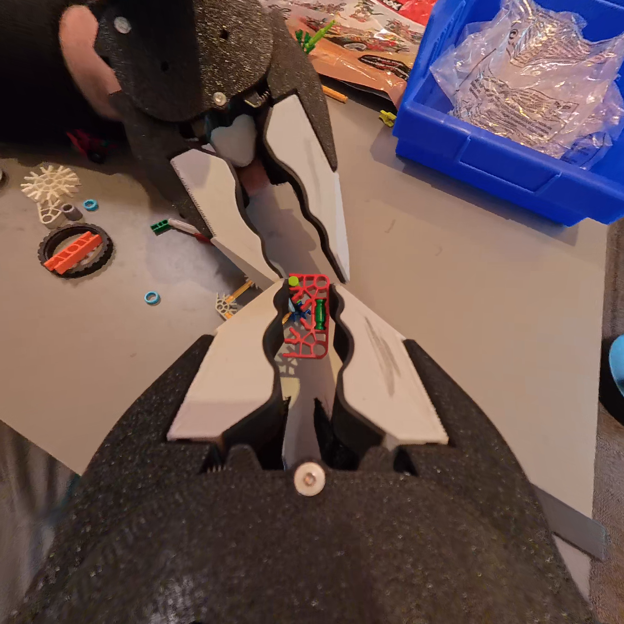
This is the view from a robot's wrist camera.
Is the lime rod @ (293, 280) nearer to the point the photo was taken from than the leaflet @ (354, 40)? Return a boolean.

True

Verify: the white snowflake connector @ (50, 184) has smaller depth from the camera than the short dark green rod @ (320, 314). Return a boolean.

False

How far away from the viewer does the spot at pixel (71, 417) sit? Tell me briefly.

Roughly 6.0 inches from the viewpoint.

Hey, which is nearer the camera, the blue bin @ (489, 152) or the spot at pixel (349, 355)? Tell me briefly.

It looks like the spot at pixel (349, 355) is nearer.

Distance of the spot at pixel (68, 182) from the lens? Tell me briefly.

Estimated at 8.4 inches.

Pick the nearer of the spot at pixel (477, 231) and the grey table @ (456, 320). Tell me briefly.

The grey table @ (456, 320), by the look of it.

